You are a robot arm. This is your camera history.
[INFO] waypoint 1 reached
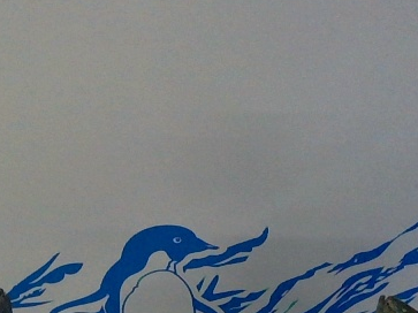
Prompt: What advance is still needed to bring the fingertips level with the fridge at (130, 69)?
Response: roughly 0.123 m

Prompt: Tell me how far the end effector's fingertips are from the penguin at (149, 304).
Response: roughly 0.161 m

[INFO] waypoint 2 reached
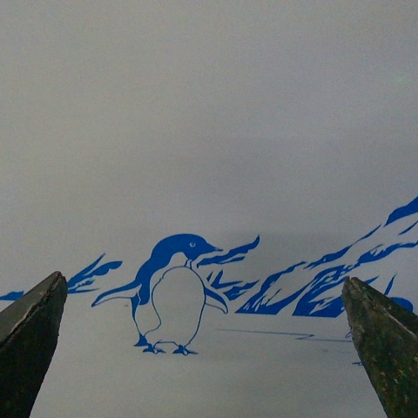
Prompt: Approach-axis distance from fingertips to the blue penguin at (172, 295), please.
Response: roughly 0.121 m

